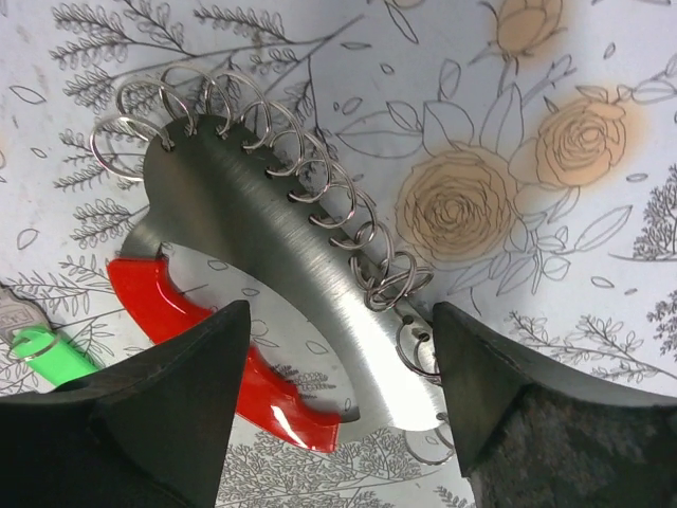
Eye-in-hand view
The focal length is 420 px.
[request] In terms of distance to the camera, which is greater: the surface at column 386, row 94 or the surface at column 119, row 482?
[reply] surface at column 386, row 94
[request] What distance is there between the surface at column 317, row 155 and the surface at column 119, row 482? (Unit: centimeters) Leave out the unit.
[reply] 9.7
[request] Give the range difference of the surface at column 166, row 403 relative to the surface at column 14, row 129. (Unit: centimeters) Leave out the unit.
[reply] -4.8
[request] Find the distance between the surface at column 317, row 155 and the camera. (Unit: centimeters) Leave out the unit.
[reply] 12.8
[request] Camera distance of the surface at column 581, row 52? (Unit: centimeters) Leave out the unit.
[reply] 11.3
